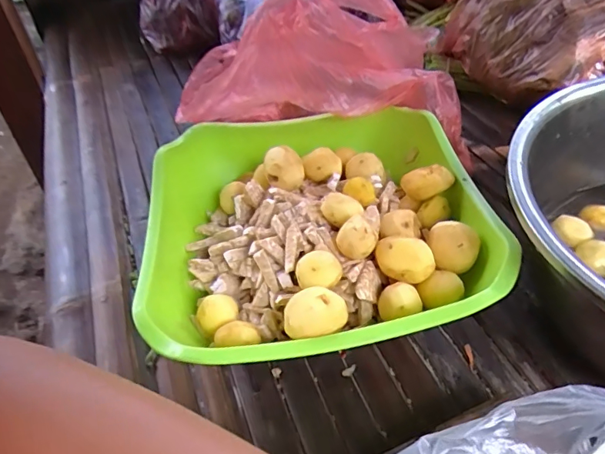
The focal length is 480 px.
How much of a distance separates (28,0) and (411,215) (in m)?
1.152

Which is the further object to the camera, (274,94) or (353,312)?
(274,94)

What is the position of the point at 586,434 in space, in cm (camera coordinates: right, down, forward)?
(12.9, 9.4, 21.6)

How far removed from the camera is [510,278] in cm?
32.9

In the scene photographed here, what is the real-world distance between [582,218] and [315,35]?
303 mm

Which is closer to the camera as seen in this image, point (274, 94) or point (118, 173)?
point (274, 94)

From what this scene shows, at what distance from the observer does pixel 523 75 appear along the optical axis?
0.561m

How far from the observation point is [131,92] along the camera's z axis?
0.770m

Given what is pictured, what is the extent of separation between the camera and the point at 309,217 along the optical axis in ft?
1.301

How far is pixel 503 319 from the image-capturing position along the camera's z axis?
1.353 feet

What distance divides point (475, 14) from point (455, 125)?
19.1 cm

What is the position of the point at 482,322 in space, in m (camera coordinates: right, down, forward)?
(0.154, 0.082, 0.410)

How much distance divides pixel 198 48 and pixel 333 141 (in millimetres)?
448

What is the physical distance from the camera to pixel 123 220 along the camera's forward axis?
0.550m

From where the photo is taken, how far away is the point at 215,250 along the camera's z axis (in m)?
0.412

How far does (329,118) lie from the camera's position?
19.90 inches

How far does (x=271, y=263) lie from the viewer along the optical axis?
0.383 metres

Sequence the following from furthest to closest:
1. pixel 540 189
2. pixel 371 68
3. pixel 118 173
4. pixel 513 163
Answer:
pixel 118 173, pixel 371 68, pixel 540 189, pixel 513 163

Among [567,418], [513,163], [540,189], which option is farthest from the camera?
[540,189]

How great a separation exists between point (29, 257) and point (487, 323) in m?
1.277

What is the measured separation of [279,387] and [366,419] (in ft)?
0.245

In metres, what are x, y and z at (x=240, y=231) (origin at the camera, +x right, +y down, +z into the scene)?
(-0.054, 0.004, 0.415)

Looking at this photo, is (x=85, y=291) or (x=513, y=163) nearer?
(x=513, y=163)
